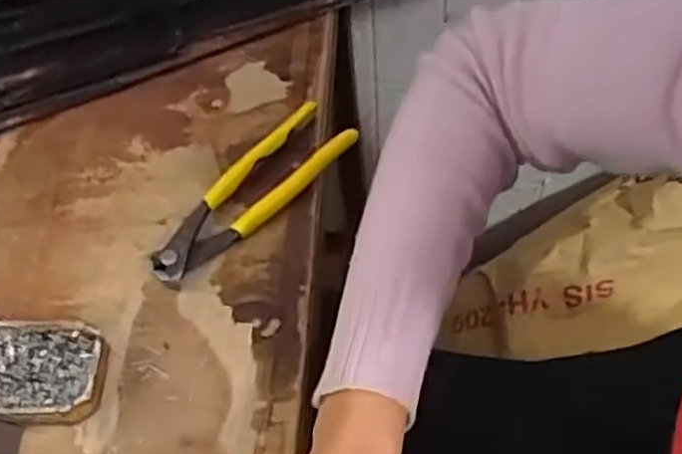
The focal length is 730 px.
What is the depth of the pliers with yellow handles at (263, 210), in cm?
48.7
